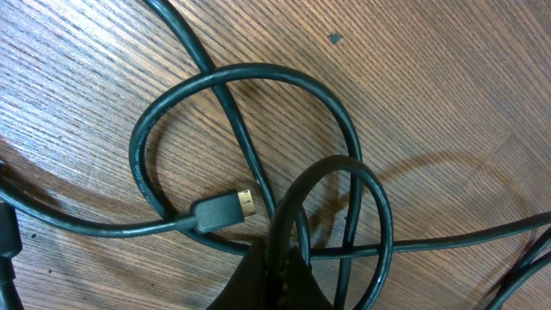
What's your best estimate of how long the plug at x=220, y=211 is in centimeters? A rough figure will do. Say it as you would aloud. Three centimetres
